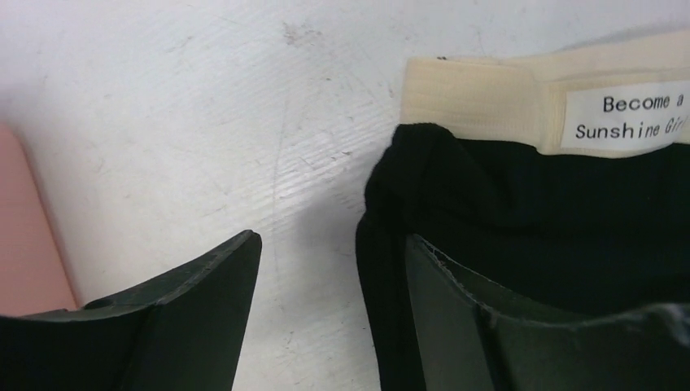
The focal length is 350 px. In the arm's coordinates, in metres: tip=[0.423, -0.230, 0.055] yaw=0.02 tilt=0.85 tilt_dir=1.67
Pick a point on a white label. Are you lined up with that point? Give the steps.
White label: at (626, 118)
Spot straight below the gripper: (340, 228)
Offset right in the picture ≈ 0.130 m
Offset up in the picture ≈ 0.054 m
Picture right, in the arm's axes = (cos(yaw), sin(yaw)) = (cos(0.02), sin(0.02)) = (1.000, 0.020)
Picture up, in the arm's axes = (-sin(yaw), cos(yaw)) = (-0.020, 1.000)
Move = offset right × picture right + offset up × picture up = 0.130 × (1.000, 0.020) + 0.054 × (-0.020, 1.000) = (0.129, 0.057) m
Goal = tip + move = (0.423, -0.230) + (0.129, 0.057) = (0.552, -0.173) m
Distance to move = √(0.129² + 0.057²) = 0.141 m
Lined up (within 0.02 m)? 0.141 ≥ 0.02, so no
